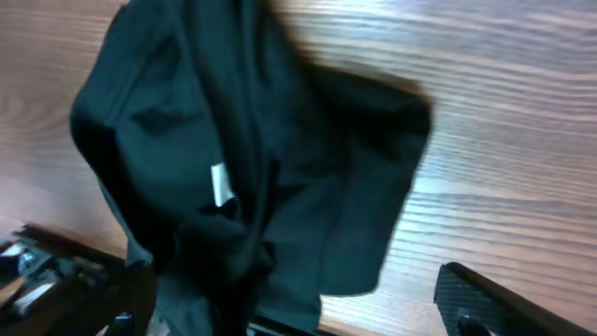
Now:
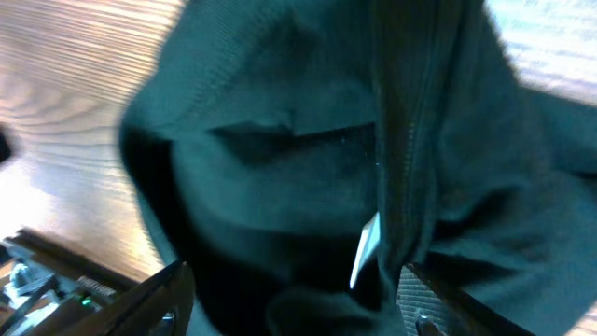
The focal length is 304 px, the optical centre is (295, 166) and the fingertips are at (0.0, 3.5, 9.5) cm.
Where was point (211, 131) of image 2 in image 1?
[132, 117]
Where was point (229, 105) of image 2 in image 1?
[138, 98]
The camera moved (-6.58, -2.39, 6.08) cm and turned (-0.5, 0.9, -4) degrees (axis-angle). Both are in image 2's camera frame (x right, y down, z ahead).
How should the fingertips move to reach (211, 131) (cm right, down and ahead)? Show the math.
Same point in image 1: (132, 117)
Lens distortion: small
Without the rotation = (132, 117) rotated by (0.5, -0.9, 4) degrees = (129, 102)
Shift in x = 129 - 211 = -82 px
Pixels from centre = 129 - 295 = -166 px
Depth = (focal length × move right - pixels from centre × move ahead) / shift = (304 × (-6.58) - (-166) × 6.08) / (-82) = (-2000.32 - (-1009.28)) / (-82) = -991.04 / (-82) = 12.1 cm
Right of the camera = (x - centre x) × depth / focal length = (211 - 295) × 12.1 / 304 = -3.3 cm
Down from the camera = (y - centre y) × depth / focal length = (131 - 166) × 12.1 / 304 = -1.4 cm
From the fingertips = (right, down, depth) - fingertips = (-3.3, -1.4, 12.1) - (0.0, 3.5, 9.5) = (-3.3, -4.9, 2.6) cm
Would closing now pinch that exact spot? no
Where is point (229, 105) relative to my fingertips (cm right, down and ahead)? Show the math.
Same point in image 1: (138, 98)
Lens distortion: small
Without the rotation = (138, 98) rotated by (0.5, -0.9, 4) degrees = (137, 84)
Shift in x = 137 - 229 = -92 px
Pixels from centre = 137 - 295 = -158 px
Depth = (focal length × move right - pixels from centre × move ahead) / shift = (304 × (-6.58) - (-158) × 6.08) / (-92) = (-2000.32 - (-960.64)) / (-92) = -1039.68 / (-92) = 11.3 cm
Right of the camera = (x - centre x) × depth / focal length = (229 - 295) × 11.3 / 304 = -2.5 cm
Down from the camera = (y - centre y) × depth / focal length = (105 - 166) × 11.3 / 304 = -2.3 cm
From the fingertips = (right, down, depth) - fingertips = (-2.5, -2.3, 11.3) - (0.0, 3.5, 9.5) = (-2.5, -5.8, 1.8) cm
Would closing now pinch that exact spot? no
